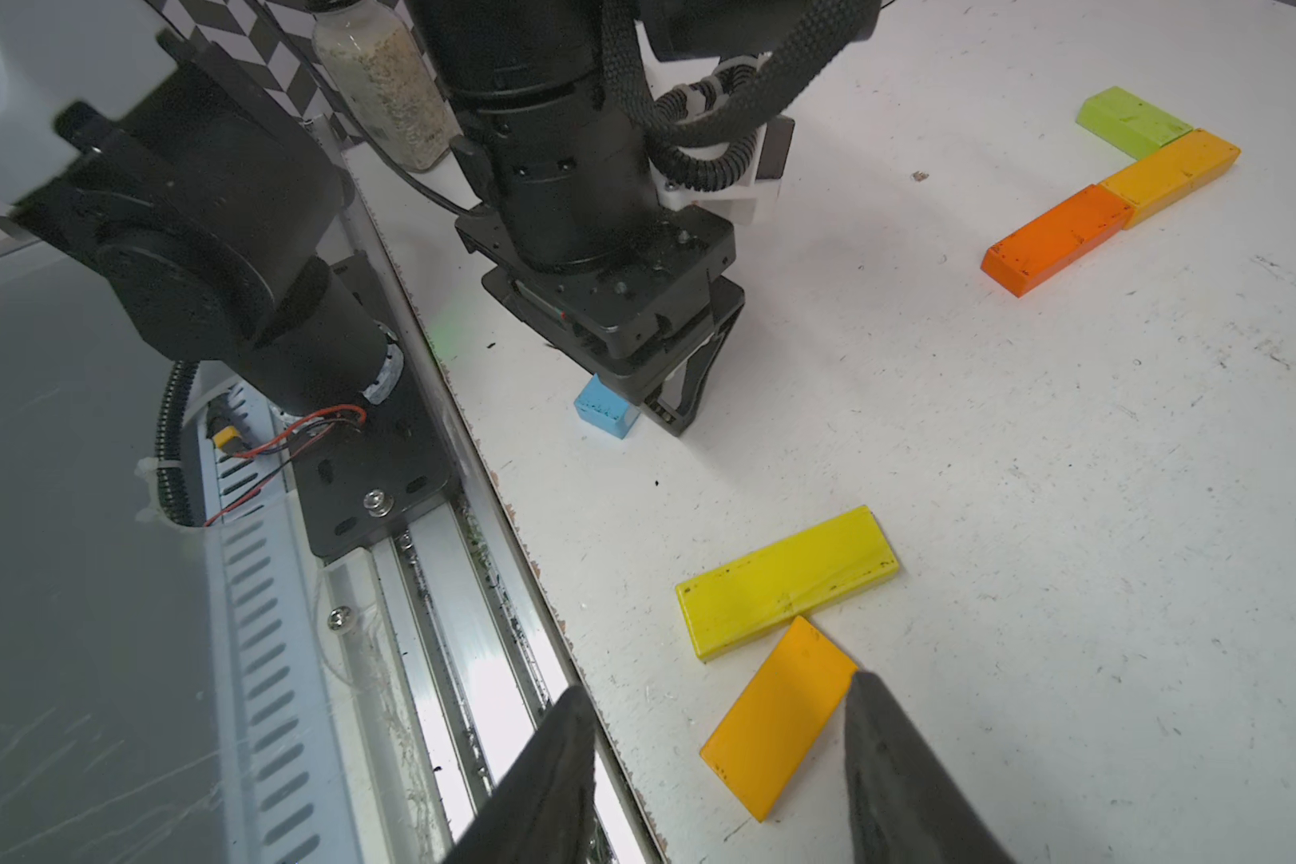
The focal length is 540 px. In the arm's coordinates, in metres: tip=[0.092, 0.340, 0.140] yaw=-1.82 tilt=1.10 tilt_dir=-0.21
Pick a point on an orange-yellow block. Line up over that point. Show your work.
Orange-yellow block: pixel (782, 715)
Spot straight below the gripper: (715, 769)
Gap right in the image ≈ 0.024 m
Gap up in the image ≈ 0.015 m
Image right, in the arm's axes = (cos(yaw), sin(yaw)) = (cos(-1.82), sin(-1.82)) = (-0.247, -0.969)
Image up, in the arm's axes = (-sin(yaw), cos(yaw)) = (0.969, -0.247)
Move = gap right × image right + gap up × image up = 0.024 × (-0.247, -0.969) + 0.015 × (0.969, -0.247) = (0.009, -0.027) m
New position = tip + move = (0.092, 0.340) + (0.009, -0.027) = (0.101, 0.313) m
Length of the move = √(0.009² + (-0.027)²) = 0.028 m
Lined up to begin with (within 0.02 m)? 0.028 ≥ 0.02, so no
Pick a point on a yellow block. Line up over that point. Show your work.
Yellow block: pixel (786, 582)
Spot straight below the gripper: (715, 769)
Gap right in the image ≈ 0.031 m
Gap up in the image ≈ 0.061 m
Image right, in the arm's axes = (cos(yaw), sin(yaw)) = (cos(-1.82), sin(-1.82)) = (-0.247, -0.969)
Image up, in the arm's axes = (-sin(yaw), cos(yaw)) = (0.969, -0.247)
Move = gap right × image right + gap up × image up = 0.031 × (-0.247, -0.969) + 0.061 × (0.969, -0.247) = (0.051, -0.045) m
New position = tip + move = (0.092, 0.340) + (0.051, -0.045) = (0.143, 0.295) m
Length of the move = √(0.051² + (-0.045)²) = 0.068 m
Lined up to begin with (within 0.02 m)? 0.068 ≥ 0.02, so no
